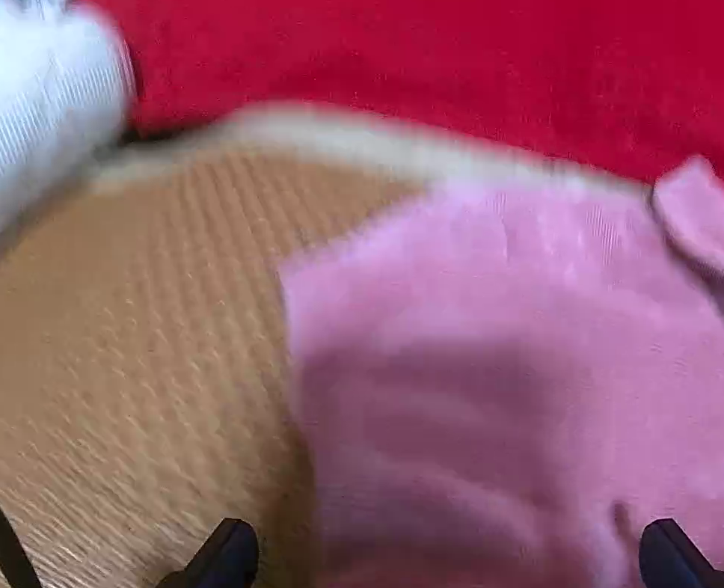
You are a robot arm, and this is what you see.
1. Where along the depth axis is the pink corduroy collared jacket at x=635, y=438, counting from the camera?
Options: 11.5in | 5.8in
5.8in
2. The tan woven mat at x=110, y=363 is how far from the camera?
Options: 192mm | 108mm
192mm
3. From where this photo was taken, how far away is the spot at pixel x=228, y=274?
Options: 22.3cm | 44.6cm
22.3cm
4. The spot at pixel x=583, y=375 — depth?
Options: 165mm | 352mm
165mm
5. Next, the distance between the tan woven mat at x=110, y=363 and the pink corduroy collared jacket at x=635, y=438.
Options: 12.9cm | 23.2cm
23.2cm
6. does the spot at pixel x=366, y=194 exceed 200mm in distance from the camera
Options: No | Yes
Yes
